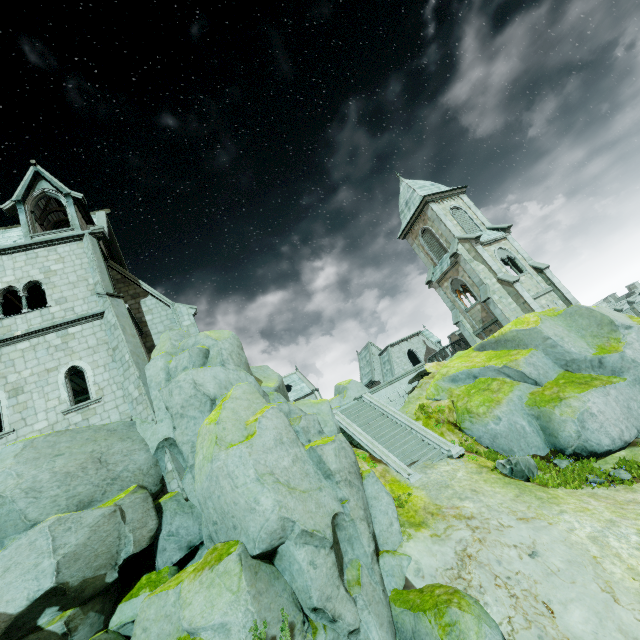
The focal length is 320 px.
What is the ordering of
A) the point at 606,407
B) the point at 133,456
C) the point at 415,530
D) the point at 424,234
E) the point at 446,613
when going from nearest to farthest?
the point at 446,613 < the point at 415,530 < the point at 133,456 < the point at 606,407 < the point at 424,234

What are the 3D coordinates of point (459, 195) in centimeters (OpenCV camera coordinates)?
(1379, -1230, 3162)

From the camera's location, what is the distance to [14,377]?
13797mm

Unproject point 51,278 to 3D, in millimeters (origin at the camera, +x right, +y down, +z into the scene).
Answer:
(-13582, -2099, 16188)

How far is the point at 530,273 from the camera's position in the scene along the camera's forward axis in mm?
27266

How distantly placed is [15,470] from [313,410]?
10180mm

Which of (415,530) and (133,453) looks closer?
(415,530)

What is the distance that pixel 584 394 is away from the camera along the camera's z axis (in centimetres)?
1523

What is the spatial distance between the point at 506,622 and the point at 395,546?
3.38 metres

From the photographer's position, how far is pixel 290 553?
8.20 meters

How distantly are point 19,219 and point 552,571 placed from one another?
28614 millimetres

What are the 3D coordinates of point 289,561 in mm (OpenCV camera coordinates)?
(-785, 6214, 8234)

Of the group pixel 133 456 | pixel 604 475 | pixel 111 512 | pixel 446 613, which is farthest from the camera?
pixel 604 475

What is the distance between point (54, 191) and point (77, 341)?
10.5m

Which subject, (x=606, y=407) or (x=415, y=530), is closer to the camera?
(x=415, y=530)

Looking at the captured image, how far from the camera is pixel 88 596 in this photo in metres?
8.77

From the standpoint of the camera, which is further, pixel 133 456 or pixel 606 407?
pixel 606 407

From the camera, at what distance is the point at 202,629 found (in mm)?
6961

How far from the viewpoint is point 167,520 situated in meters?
11.2

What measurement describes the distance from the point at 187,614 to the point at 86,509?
5.19m

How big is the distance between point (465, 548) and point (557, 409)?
8.67m

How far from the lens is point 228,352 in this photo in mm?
14453

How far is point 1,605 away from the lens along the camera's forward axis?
7738mm
